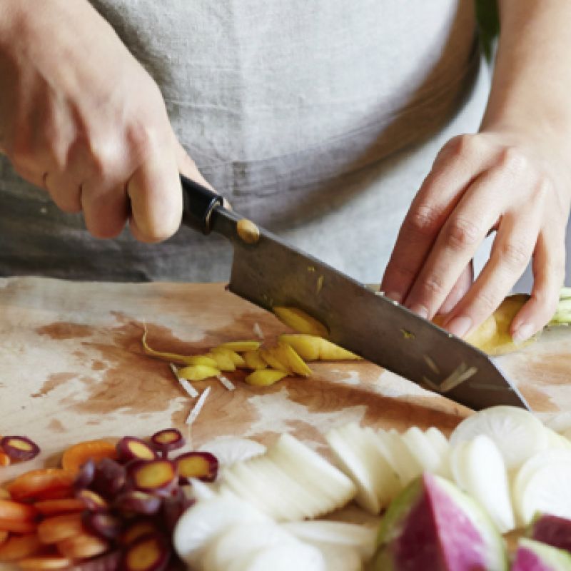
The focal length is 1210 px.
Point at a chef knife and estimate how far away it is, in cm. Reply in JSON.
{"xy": [349, 307], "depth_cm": 70.2}
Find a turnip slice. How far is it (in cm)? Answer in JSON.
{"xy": [484, 478], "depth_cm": 59.1}
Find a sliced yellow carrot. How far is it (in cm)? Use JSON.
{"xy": [317, 347], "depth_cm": 73.9}
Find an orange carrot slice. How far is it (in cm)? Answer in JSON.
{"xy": [41, 483], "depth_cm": 60.8}
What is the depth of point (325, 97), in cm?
84.2
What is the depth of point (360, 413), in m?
0.699
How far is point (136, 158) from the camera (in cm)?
66.8
